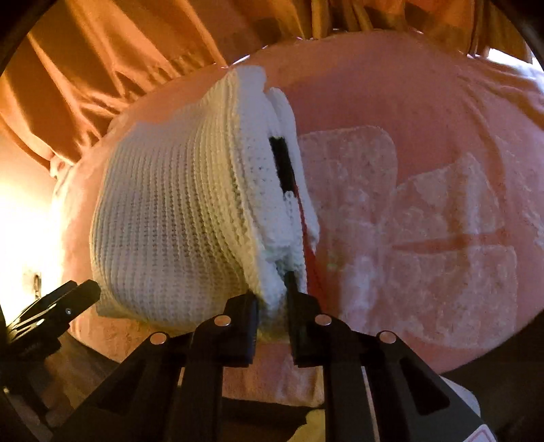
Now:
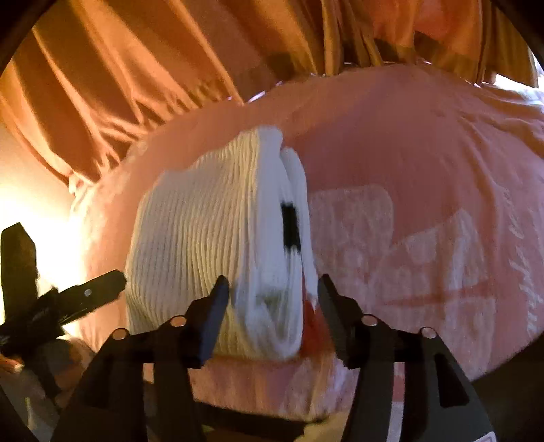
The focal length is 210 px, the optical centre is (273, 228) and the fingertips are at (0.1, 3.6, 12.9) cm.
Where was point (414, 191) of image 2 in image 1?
[415, 133]
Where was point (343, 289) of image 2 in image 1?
[348, 230]
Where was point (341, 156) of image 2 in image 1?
[333, 101]
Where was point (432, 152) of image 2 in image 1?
[430, 102]
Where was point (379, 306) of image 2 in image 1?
[393, 250]
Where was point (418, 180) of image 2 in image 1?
[418, 124]
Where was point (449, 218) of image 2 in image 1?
[457, 160]
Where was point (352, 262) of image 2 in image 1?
[355, 201]
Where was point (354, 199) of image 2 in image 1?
[351, 138]
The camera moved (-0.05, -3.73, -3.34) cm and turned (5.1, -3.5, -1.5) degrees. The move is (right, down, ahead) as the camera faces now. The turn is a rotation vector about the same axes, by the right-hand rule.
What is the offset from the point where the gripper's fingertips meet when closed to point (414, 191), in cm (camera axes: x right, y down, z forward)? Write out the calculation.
In image 1: (415, 133)
Lens distortion: too large to triangulate
Depth ≈ 19.3 cm
Right of the camera ≈ 15.8 cm
Down from the camera ≈ -4.2 cm
From the fingertips = (right, down, depth) - fingertips = (15.8, -4.2, 19.3) - (0.1, 3.6, 12.9) = (15.7, -7.8, 6.4) cm
If I closed now, would that point be between the fingertips? no
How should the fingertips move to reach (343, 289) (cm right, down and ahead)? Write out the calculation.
In image 1: (348, 230)
Lens distortion: too large to triangulate
Depth ≈ 17.4 cm
Right of the camera ≈ 6.3 cm
Down from the camera ≈ 5.4 cm
From the fingertips = (right, down, depth) - fingertips = (6.3, 5.4, 17.4) - (0.1, 3.6, 12.9) = (6.2, 1.8, 4.5) cm
If I closed now, would that point be between the fingertips? no
